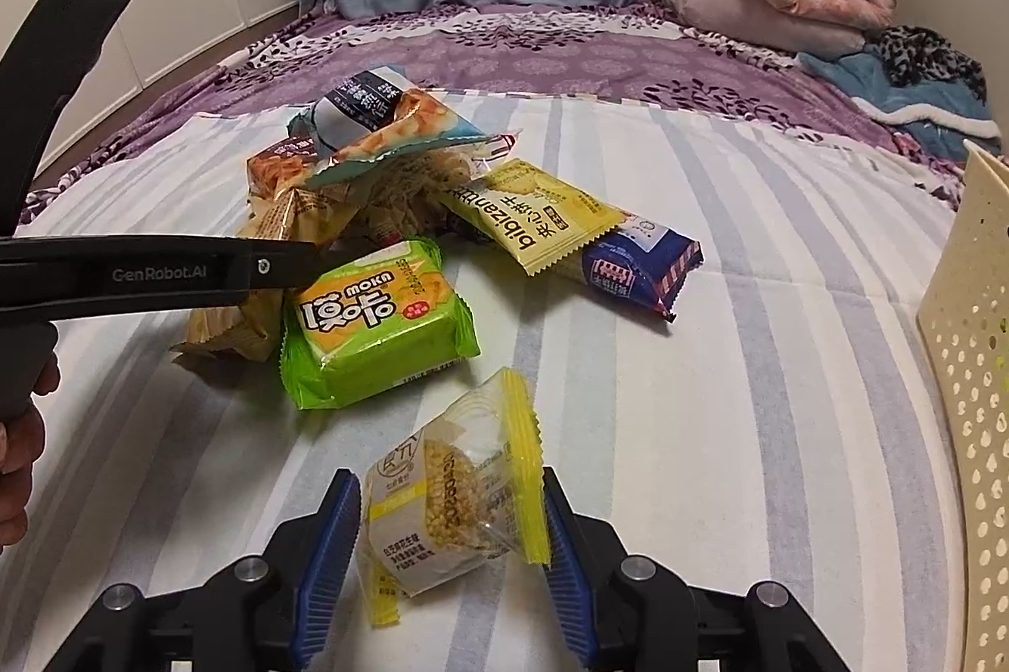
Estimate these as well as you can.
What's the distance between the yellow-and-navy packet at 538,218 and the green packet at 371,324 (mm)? 82 mm.
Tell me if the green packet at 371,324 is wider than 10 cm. No.
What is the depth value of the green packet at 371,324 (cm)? 16.4 cm.
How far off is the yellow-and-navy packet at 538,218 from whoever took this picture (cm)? 18.4 cm.
